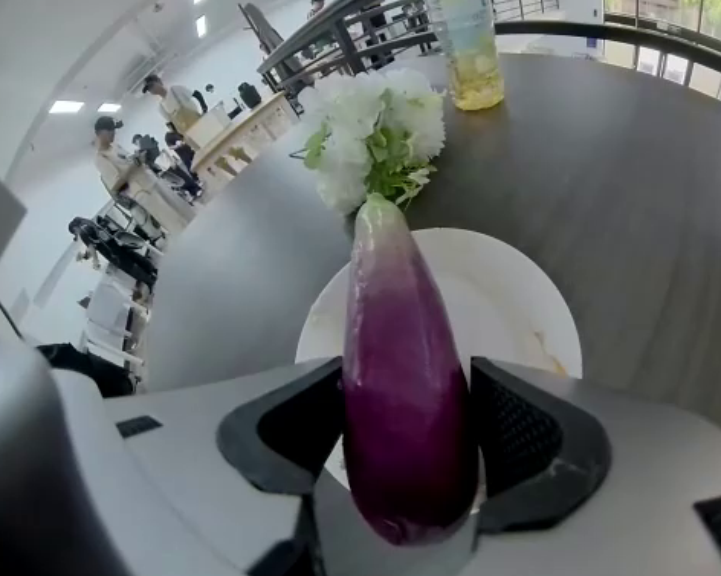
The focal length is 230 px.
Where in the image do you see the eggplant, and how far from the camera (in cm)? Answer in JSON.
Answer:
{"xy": [404, 355], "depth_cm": 7.4}

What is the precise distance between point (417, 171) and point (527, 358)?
15.0 cm

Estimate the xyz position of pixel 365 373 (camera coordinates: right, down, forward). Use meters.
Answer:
(0.001, 0.028, 0.075)

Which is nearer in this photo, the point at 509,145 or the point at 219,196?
the point at 509,145

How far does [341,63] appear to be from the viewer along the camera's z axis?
770mm

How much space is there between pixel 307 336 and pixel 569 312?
0.15m

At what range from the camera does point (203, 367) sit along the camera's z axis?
0.21m

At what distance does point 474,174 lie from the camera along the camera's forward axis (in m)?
0.15

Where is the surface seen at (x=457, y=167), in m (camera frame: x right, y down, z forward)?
(0.079, -0.101, 0.165)

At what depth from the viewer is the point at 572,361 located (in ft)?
0.25

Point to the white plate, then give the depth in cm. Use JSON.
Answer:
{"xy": [529, 301], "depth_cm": 9.6}

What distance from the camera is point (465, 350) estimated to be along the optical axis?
11.4 cm

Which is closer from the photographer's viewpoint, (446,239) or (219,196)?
(446,239)

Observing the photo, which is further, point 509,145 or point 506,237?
point 509,145

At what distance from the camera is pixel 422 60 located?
1.209ft

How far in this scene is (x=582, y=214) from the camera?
9.7cm

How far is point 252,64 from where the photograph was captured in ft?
12.90

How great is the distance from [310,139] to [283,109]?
168.7 cm

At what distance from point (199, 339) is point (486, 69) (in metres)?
0.41
